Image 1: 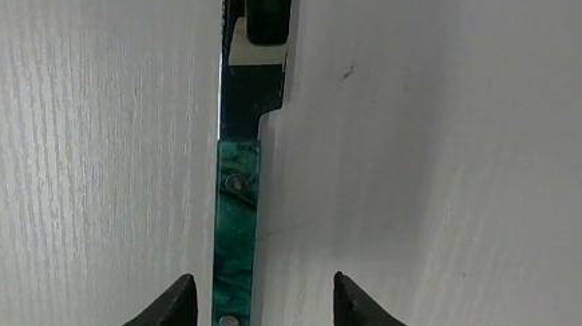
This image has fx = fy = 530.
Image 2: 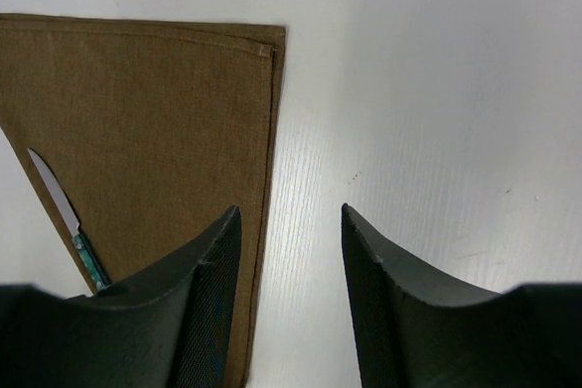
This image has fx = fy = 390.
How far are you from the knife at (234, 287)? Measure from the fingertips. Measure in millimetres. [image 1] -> About 16mm from the knife at (234, 287).
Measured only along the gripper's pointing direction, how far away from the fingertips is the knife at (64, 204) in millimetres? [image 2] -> Around 155mm forward.
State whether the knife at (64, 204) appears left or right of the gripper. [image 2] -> The knife at (64, 204)? left.
